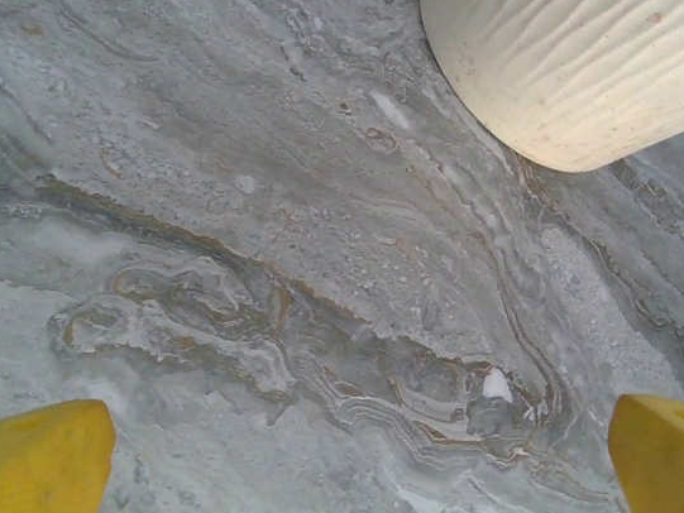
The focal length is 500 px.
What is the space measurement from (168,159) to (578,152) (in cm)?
26.5

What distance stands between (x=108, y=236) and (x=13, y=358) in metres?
0.059

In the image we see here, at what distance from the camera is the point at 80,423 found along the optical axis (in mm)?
86

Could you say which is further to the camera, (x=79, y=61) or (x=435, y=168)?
(x=435, y=168)

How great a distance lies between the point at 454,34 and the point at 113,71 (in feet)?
0.694

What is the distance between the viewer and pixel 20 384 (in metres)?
0.187

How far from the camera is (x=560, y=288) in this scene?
1.085 ft

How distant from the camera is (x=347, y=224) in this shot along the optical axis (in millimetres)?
272

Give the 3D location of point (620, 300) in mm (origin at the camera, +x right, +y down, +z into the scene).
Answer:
(202, 32, 355)

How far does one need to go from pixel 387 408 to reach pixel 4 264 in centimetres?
18.0

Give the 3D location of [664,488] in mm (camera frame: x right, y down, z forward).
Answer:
(51, 37, 78)

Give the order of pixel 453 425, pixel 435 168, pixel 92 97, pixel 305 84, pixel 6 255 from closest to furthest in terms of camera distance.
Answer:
1. pixel 6 255
2. pixel 92 97
3. pixel 453 425
4. pixel 305 84
5. pixel 435 168

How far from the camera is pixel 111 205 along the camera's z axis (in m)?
0.220

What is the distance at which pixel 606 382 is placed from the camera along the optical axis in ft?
1.059

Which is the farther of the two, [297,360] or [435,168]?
[435,168]

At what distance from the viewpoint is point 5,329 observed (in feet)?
0.623

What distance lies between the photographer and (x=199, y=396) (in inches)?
8.38
